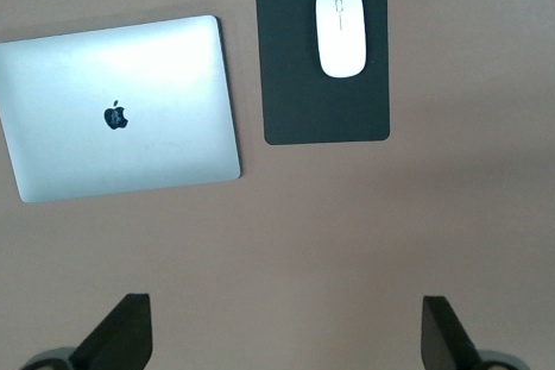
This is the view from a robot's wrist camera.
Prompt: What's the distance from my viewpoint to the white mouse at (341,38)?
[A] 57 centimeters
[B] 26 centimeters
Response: A

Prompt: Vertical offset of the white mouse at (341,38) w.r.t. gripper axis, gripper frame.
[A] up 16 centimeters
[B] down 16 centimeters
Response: A

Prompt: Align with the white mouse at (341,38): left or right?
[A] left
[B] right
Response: B

